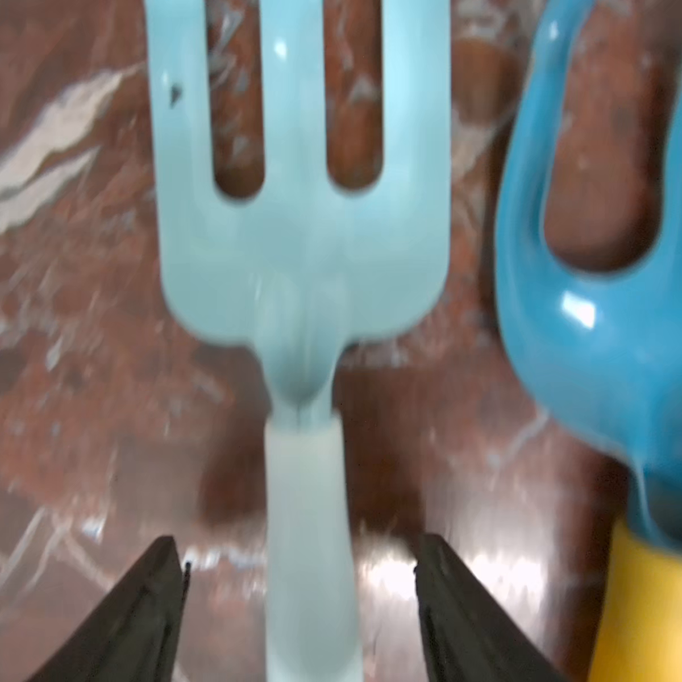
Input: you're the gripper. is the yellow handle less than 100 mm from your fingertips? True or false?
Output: true
